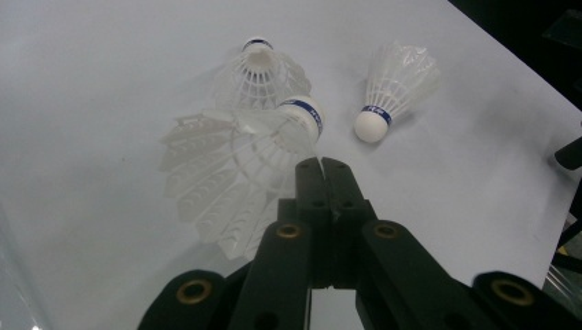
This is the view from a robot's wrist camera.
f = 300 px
[INFO] depth reading for pixel (316, 168): 0.112 meters
[INFO] depth reading for pixel (24, 288): 0.130 meters
[INFO] depth reading for pixel (330, 94): 0.258 meters
[INFO] depth reading for pixel (69, 124): 0.172 meters
[INFO] depth reading for pixel (150, 124): 0.189 meters
[INFO] depth reading for pixel (73, 228): 0.147 meters
